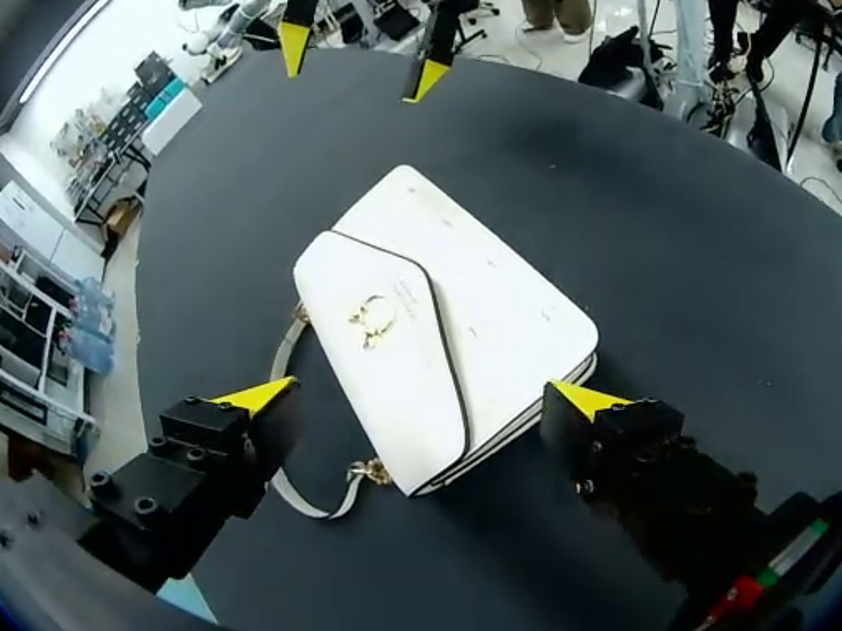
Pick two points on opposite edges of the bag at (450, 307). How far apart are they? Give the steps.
Real span ~ 13.3 cm
Opposite edges: (346, 396), (515, 252)
Apparent span = sqrt((515 - 346)**2 + (396 - 252)**2) = 222 px
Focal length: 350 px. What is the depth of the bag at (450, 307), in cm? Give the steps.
Distance = focal length * real span / apparent span = 350 * 13.3 / 222 = 21.0 cm
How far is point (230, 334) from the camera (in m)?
0.347
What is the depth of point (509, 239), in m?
0.271
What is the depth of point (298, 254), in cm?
36.3
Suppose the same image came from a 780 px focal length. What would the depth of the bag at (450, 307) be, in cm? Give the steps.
Distance = focal length * real span / apparent span = 780 * 13.3 / 222 = 46.7 cm
